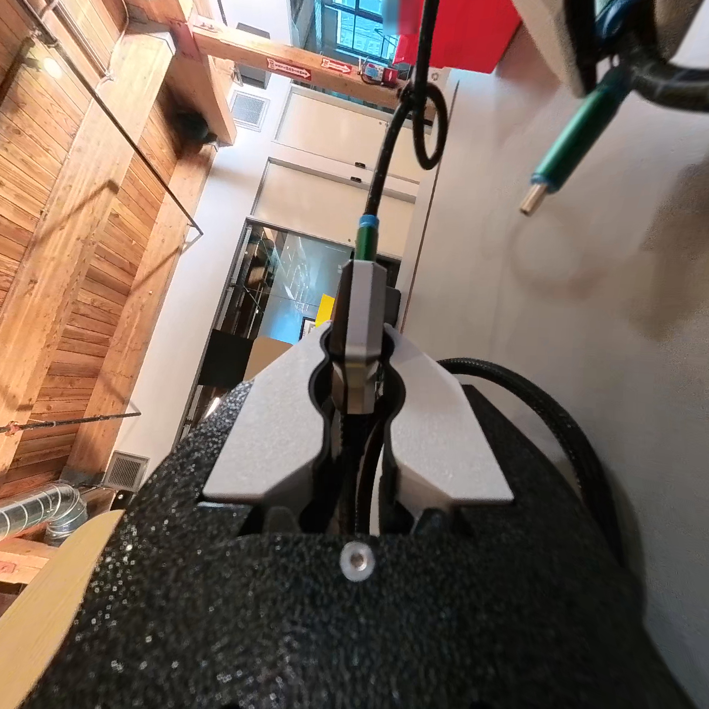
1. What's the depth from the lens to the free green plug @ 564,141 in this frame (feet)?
0.3
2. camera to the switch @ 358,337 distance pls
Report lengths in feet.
0.3
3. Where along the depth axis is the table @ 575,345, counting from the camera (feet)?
0.4
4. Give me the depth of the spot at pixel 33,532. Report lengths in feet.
8.3
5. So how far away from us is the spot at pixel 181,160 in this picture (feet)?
13.0
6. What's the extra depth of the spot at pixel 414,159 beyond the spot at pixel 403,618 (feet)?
14.5
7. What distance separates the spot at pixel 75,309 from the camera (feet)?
9.8
